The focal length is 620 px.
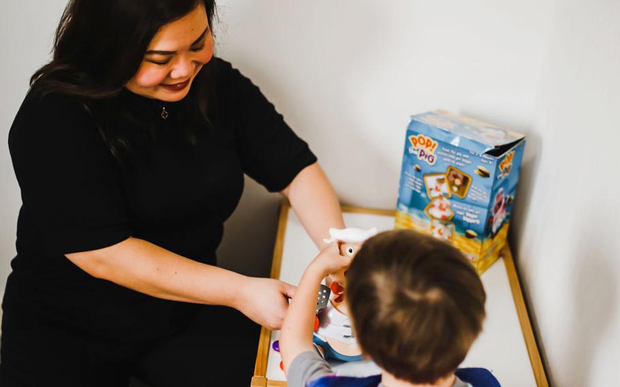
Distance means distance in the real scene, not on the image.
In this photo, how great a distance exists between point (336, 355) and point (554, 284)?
1.26ft

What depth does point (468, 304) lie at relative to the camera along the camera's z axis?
2.01 ft

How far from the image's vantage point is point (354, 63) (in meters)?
1.29

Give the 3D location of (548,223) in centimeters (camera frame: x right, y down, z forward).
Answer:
(43, 5, 110)

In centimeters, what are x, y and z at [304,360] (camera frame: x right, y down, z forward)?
(-1, 21, 79)

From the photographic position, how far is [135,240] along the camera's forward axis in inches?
39.7

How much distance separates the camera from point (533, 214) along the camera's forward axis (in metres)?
1.20

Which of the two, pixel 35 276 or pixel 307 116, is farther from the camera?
pixel 307 116

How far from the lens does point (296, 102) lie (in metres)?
1.35

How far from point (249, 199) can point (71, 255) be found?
55 cm

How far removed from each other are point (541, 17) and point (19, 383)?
1.17 meters

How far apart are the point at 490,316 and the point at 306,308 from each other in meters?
0.43

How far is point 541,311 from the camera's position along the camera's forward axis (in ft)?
3.53

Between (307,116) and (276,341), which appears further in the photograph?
(307,116)

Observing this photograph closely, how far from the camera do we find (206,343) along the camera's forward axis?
3.83ft

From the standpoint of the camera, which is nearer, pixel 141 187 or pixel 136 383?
pixel 141 187

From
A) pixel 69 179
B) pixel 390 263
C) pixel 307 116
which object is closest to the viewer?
pixel 390 263

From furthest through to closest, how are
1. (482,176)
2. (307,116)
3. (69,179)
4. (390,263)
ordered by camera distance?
(307,116), (482,176), (69,179), (390,263)

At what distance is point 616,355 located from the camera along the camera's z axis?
0.77 meters

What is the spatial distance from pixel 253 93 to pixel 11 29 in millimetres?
513

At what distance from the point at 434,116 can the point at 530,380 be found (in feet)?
1.69

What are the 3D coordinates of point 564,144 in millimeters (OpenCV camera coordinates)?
(437, -84, 1061)

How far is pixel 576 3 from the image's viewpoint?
107 centimetres
